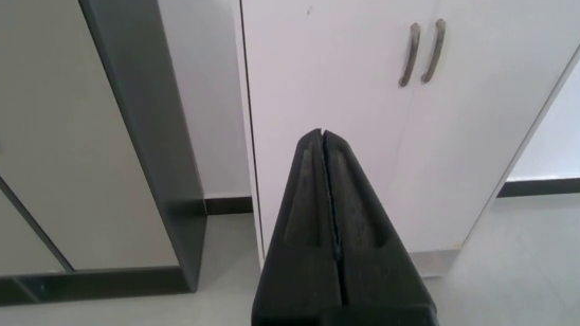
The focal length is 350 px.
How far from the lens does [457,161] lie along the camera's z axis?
0.680m

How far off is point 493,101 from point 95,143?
67.8 centimetres

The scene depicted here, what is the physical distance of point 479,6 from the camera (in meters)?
0.472

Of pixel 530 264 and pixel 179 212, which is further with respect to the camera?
pixel 530 264

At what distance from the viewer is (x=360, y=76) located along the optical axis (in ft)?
1.743

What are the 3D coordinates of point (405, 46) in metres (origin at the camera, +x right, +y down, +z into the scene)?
(0.169, -0.171, 0.502)

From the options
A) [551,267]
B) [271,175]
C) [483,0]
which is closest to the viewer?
[483,0]

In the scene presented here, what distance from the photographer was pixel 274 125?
1.910 feet

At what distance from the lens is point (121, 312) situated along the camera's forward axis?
90.4cm

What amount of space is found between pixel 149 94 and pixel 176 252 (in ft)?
1.235

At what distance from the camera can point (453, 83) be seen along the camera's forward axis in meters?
0.555

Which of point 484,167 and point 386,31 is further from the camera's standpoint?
point 484,167

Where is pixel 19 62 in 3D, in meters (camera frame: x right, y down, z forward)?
(-0.369, -0.137, 0.474)

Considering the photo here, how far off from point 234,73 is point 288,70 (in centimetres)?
34.9

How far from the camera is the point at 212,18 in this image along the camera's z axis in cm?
74.5

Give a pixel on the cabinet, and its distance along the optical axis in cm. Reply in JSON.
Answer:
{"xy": [380, 110], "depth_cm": 57.7}

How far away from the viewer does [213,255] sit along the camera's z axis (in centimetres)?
102.2

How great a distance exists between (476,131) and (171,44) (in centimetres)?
65.8
